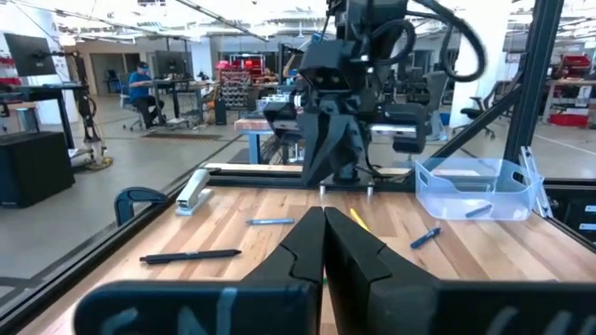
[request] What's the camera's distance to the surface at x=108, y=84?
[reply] Approx. 16.3 feet
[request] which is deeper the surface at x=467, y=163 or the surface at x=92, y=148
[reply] The surface at x=92, y=148
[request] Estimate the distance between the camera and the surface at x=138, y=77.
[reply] Approx. 15.6 feet
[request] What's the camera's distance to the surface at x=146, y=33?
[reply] Approx. 15.5 feet
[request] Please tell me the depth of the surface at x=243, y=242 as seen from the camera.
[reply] Approx. 1.6 feet
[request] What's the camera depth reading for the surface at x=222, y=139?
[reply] Approx. 15.3 feet
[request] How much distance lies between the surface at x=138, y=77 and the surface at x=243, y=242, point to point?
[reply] Approx. 17.0 feet
